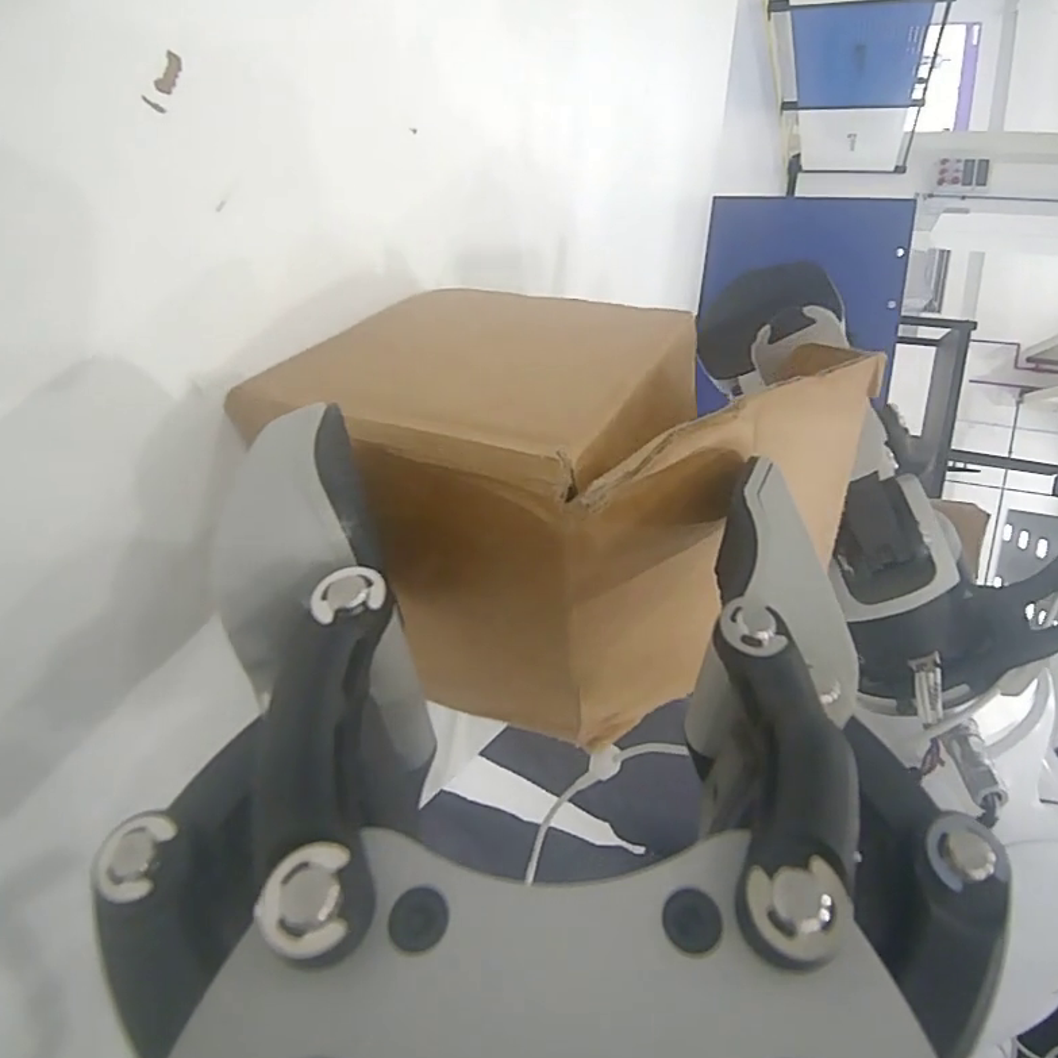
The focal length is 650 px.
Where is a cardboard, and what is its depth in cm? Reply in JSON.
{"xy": [550, 485], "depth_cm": 11.0}
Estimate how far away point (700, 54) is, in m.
0.467
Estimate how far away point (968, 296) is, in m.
6.564
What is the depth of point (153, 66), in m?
0.111
